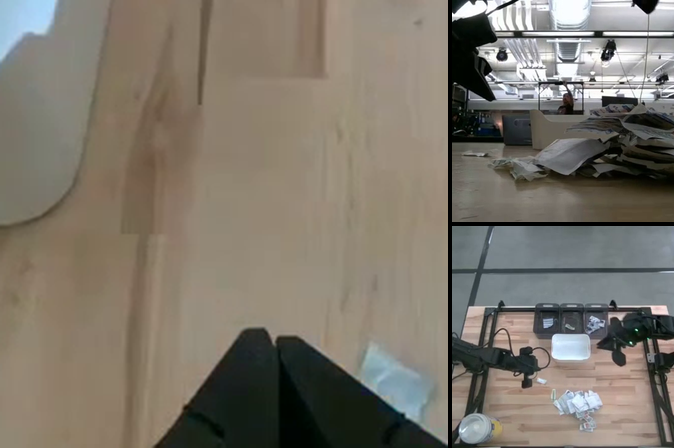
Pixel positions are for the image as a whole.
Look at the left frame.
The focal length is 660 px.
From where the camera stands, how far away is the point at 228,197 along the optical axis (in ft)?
0.725

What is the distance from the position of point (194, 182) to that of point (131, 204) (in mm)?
22

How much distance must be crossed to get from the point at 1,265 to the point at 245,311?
3.22 inches

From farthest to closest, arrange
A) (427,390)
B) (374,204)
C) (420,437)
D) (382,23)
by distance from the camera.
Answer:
(382,23) > (374,204) > (427,390) > (420,437)

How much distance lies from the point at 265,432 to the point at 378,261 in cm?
14.7

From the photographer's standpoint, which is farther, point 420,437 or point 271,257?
point 271,257

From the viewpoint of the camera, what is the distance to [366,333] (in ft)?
0.660

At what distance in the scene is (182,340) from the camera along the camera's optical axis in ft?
0.665

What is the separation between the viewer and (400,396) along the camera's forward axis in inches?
7.60

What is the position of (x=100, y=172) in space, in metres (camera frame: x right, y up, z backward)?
(-0.043, 0.018, -0.227)

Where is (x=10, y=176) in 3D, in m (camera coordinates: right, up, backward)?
(-0.061, 0.014, -0.188)

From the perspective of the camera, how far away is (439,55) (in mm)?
240

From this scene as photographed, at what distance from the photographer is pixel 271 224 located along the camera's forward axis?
0.710 feet

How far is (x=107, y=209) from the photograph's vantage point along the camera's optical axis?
0.221 metres

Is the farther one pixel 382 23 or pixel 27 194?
pixel 382 23

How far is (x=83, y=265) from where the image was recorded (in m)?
0.213

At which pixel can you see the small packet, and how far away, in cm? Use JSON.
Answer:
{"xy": [396, 380], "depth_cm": 19.5}

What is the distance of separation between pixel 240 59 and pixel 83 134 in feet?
0.210
